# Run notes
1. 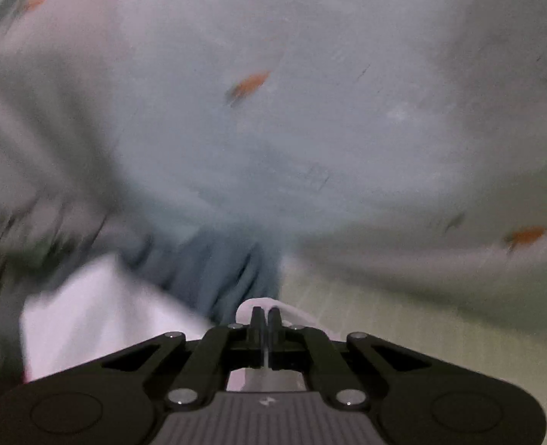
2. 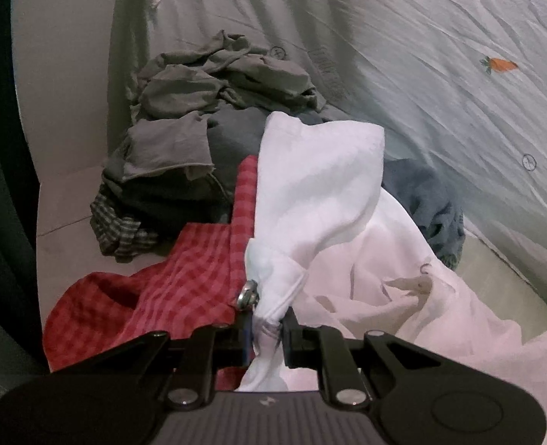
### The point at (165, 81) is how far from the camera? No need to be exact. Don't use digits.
Twenty-nine centimetres.

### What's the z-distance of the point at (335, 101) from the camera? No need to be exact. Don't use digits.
Fifty-three centimetres.

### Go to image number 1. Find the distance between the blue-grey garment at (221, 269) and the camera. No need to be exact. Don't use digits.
Forty-three centimetres.

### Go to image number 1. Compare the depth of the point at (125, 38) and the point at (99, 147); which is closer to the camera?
The point at (125, 38).

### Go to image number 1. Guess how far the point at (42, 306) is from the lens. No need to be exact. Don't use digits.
Twenty-two centimetres.

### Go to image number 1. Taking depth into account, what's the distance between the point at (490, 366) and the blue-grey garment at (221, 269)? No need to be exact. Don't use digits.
Forty-four centimetres.

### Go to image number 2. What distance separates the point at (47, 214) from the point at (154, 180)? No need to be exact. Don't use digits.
Twenty-two centimetres.

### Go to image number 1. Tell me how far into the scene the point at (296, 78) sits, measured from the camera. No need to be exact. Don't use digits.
Thirty-six centimetres.

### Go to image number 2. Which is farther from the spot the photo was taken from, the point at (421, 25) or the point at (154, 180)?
The point at (421, 25).

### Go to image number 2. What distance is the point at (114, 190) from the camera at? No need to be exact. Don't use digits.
Twenty-eight centimetres.

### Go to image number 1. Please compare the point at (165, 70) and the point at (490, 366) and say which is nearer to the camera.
The point at (490, 366).

